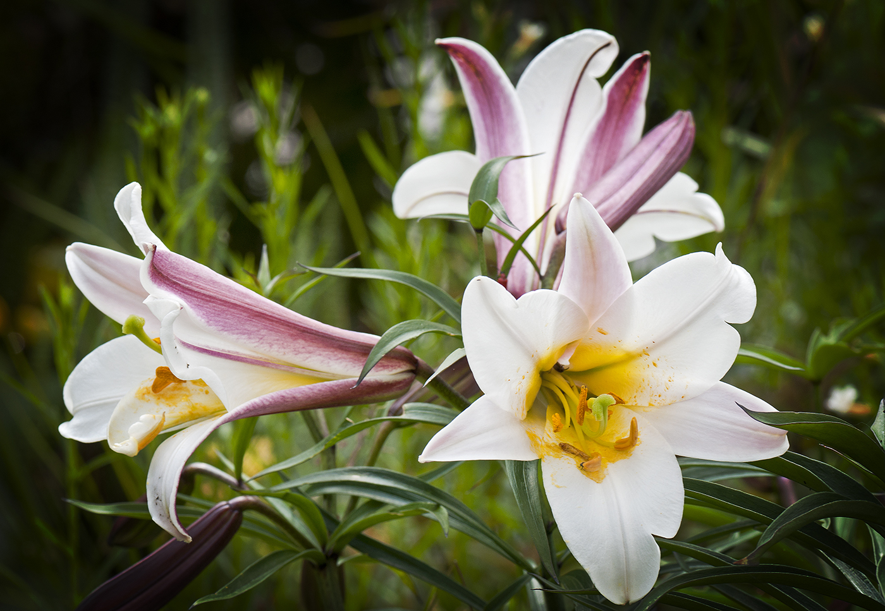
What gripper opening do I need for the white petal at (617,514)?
1.9 inches.

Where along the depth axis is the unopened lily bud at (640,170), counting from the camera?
13.7 inches.

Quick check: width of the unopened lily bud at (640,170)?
0.9 inches.

